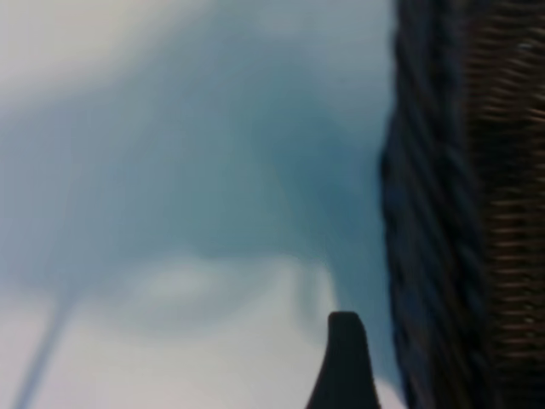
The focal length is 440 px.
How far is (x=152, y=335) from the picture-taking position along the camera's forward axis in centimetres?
19.1

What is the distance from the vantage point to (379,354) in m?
0.219

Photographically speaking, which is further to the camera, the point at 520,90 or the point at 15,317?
the point at 520,90

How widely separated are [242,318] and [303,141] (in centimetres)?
8.9

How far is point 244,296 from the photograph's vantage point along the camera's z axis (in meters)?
0.202

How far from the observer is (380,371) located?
218 millimetres

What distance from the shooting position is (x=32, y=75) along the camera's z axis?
18.6 cm

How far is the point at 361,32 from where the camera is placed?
0.225 meters

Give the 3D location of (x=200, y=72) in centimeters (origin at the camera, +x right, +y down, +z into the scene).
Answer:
(-3.6, -5.6, 20.5)

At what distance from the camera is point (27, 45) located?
7.33 inches

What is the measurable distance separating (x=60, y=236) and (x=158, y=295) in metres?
0.048

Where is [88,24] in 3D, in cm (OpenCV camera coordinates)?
(-8.2, -7.4, 19.4)

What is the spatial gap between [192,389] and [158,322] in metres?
0.033

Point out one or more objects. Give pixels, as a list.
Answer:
- basket wall (460, 214)

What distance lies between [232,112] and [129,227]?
0.070 meters

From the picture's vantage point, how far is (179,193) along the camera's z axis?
19.8 centimetres

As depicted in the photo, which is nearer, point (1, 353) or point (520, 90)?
point (1, 353)
